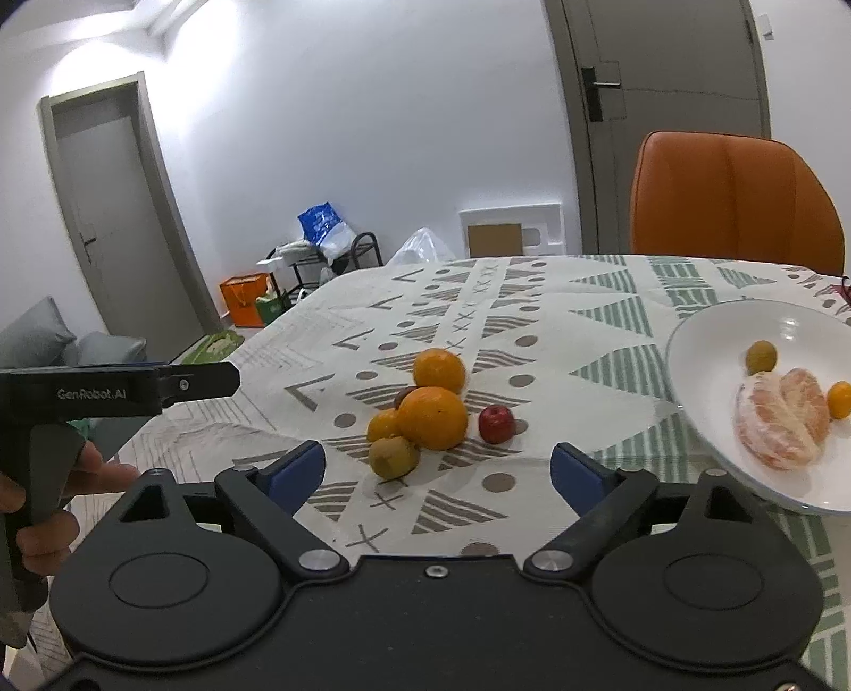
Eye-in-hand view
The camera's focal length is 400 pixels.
- Estimate depth: the small orange fruit located at <384, 426>.
- Around 250 mm
- How wide does the hand have to open to take the small red fruit located at <496, 423>?
- Around 24 mm
- Width of the greenish-brown kiwi located at <393, 457> please.
- Around 31 mm
- Depth to the white plate located at <696, 339>, please.
- Around 234 mm
- How far from the camera would you say the small red fruit located at <496, 423> is?
- Around 236 mm
- What's the spatial distance between the greenish-brown kiwi located at <393, 457> and the green fruit located at <760, 357>?
- Around 261 mm
- Along the viewing direction, how far away is the green fruit located at <760, 357>?
- Around 212 mm
